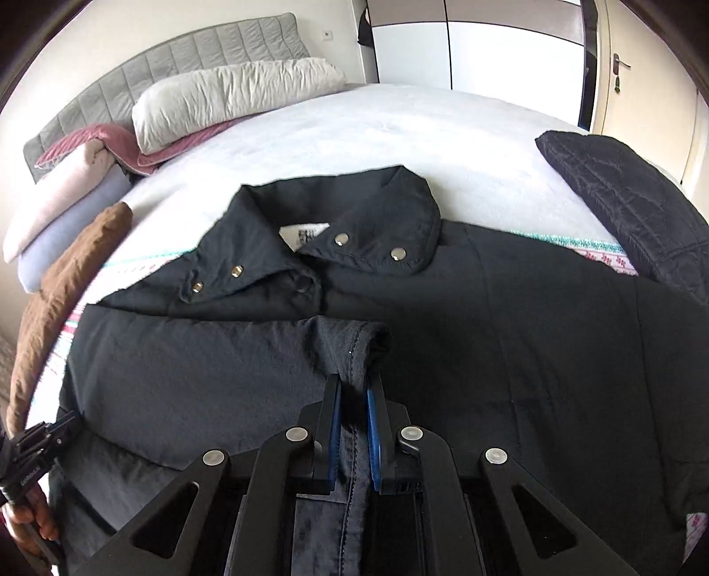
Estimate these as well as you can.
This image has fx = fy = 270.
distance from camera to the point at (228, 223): 243mm
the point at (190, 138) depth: 743mm
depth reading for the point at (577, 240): 214mm
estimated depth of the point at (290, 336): 157mm
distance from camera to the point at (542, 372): 125mm
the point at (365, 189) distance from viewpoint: 240mm
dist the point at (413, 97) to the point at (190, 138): 827mm
